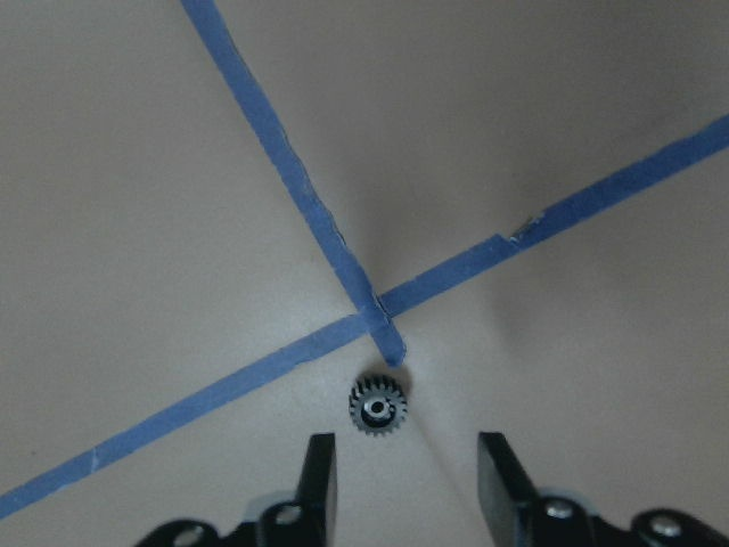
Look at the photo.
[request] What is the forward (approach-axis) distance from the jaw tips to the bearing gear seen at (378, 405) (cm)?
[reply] Something like 7.3 centimetres.
